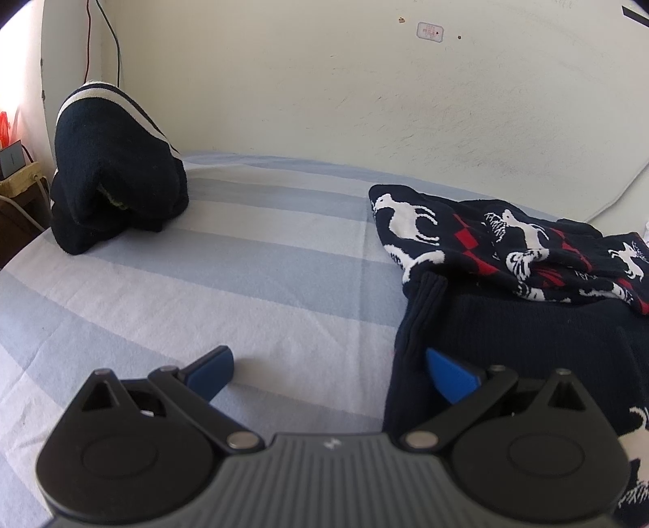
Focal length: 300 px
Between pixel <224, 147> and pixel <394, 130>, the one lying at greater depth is pixel <224, 147>.
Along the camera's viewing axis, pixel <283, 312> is 184 millimeters out.
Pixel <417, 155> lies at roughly 391 millimeters from the camera.
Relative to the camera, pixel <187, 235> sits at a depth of 246 millimeters.
